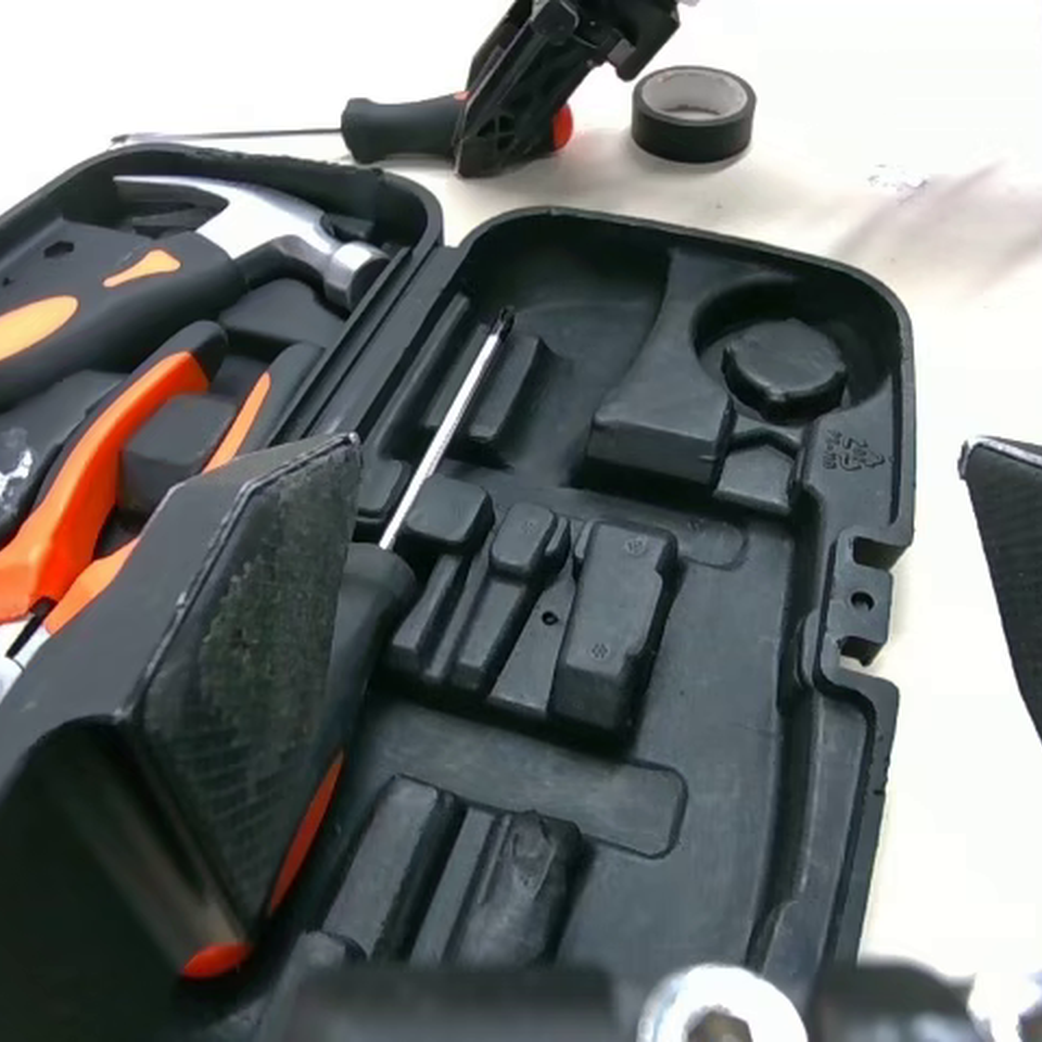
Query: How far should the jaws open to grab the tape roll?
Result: 2.0 inches
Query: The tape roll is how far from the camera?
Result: 14.5 inches
